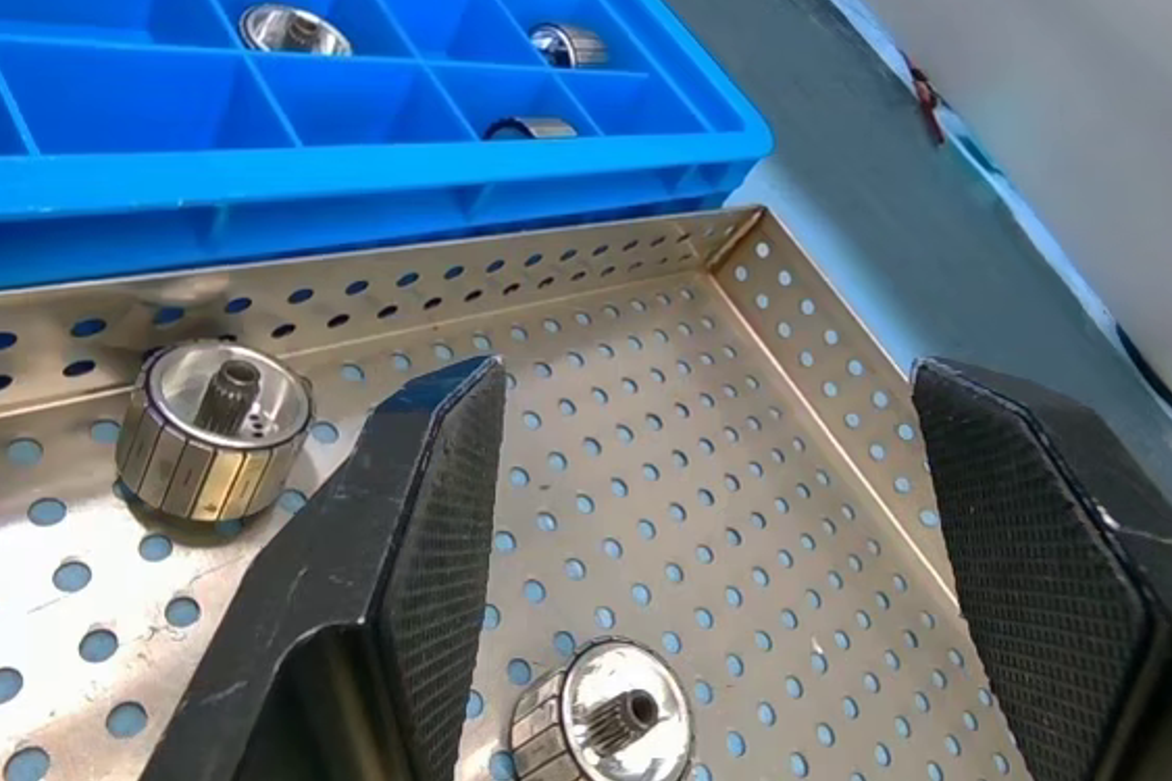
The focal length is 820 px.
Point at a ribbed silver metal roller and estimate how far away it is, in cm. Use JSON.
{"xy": [219, 417], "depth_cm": 16.6}
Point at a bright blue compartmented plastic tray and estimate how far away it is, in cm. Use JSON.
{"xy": [155, 117], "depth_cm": 20.5}
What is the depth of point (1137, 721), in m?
0.061
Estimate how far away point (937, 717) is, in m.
0.258
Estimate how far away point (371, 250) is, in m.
0.197
